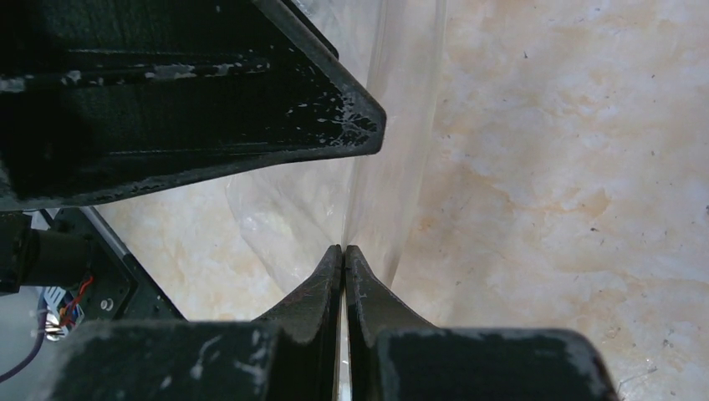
Please estimate how far the spot at pixel [104, 29] lies from the bag at [293, 217]. Roughly is fine. Reply in plain English. The distance of the spot at pixel [104, 29] from the bag at [293, 217] is about 0.27 meters.
How far does the bag at [293, 217] lie from the point of view of this shot? Roughly is fine. Reply in plain English. The camera sees the bag at [293, 217] at a depth of 0.33 meters.
How far back is the spot at pixel [351, 43] relative to the spot at pixel [212, 30], as seen by the camera? Roughly is fine. Reply in plain English. The depth of the spot at pixel [351, 43] minus the depth of the spot at pixel [212, 30] comes out to 0.27 meters.
I'd like the distance from the camera to the spot at pixel [650, 231]. Roughly is fine. Reply in plain English. In camera coordinates, the spot at pixel [650, 231] has a depth of 0.22 meters.
